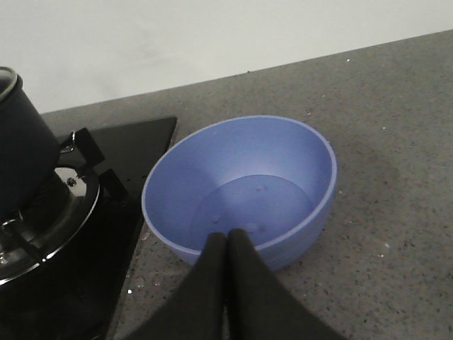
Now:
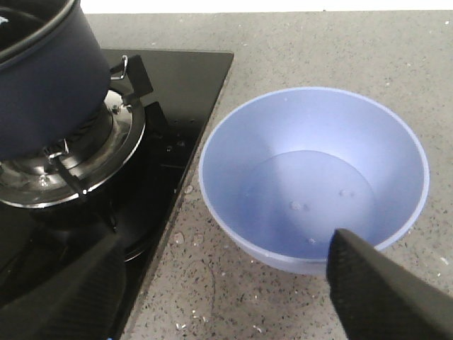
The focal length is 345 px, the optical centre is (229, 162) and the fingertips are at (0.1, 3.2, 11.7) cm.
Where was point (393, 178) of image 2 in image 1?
[316, 176]
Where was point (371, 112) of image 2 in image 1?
[286, 126]
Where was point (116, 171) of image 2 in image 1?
[74, 234]
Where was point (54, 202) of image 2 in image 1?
[13, 276]
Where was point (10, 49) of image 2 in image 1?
out of view
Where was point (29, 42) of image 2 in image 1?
out of view
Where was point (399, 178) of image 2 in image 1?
[319, 173]
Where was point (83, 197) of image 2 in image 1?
[44, 264]
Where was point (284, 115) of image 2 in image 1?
[217, 148]
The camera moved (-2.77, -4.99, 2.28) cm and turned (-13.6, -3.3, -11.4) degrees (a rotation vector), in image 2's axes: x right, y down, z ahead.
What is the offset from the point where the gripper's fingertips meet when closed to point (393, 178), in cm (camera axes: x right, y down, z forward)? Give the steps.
In image 1: (316, 176)
Lens distortion: small
Corrected for the turn = (316, 176) rotated by (13.6, 3.3, 11.4) degrees = (342, 113)
Parallax in y = 113 - 178 = -65 px
Pixels from centre = 113 - 162 = -49 px
Depth = (focal length * move down - pixels from centre * move ahead) / parallax = (345 * (-4.99) - (-49) * 2.28) / (-65) = (-1721.55 - (-111.72)) / (-65) = -1609.83 / (-65) = 24.8 cm
Right of the camera = (x - centre x) * depth / focal length = (393 - 229) * 24.8 / 345 = 11.8 cm
Down from the camera = (y - centre y) * depth / focal length = (178 - 162) * 24.8 / 345 = 1.2 cm
Offset = (right, down, depth) - fingertips = (11.8, 1.2, 24.8) - (0.1, 3.2, 11.7) = (11.7, -2.0, 13.1) cm
Between the fingers? no
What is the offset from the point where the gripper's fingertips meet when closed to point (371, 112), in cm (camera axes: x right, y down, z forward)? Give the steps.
In image 1: (286, 126)
Lens distortion: small
Corrected for the turn = (286, 126) rotated by (13.6, 3.3, 11.4) degrees = (325, 54)
Parallax in y = 54 - 112 = -58 px
Pixels from centre = 54 - 162 = -108 px
Depth = (focal length * move down - pixels from centre * move ahead) / parallax = (345 * (-4.99) - (-108) * 2.28) / (-58) = (-1721.55 - (-246.24)) / (-58) = -1475.31 / (-58) = 25.4 cm
Right of the camera = (x - centre x) * depth / focal length = (371 - 229) * 25.4 / 345 = 10.5 cm
Down from the camera = (y - centre y) * depth / focal length = (112 - 162) * 25.4 / 345 = -3.7 cm
Offset = (right, down, depth) - fingertips = (10.5, -3.7, 25.4) - (0.1, 3.2, 11.7) = (10.4, -6.9, 13.7) cm
Between the fingers? no
